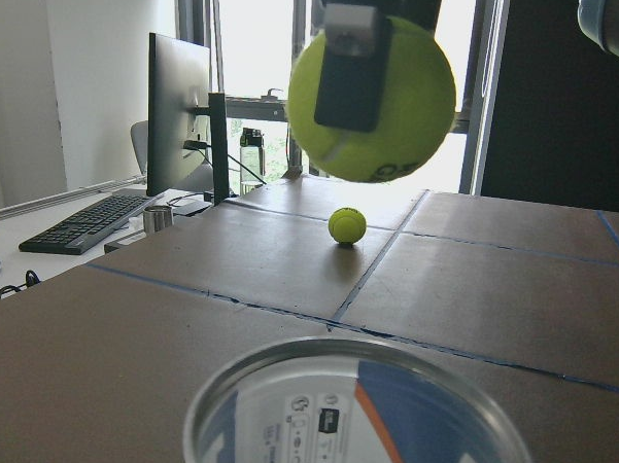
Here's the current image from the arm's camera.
the spot at [102, 415]/the spot at [506, 271] closer to camera - the spot at [102, 415]
distance camera to the spot at [224, 159] - 1206 mm
3D dist the spot at [506, 271] to the spot at [514, 296] - 100 mm
the spot at [22, 316] camera depth - 564 mm
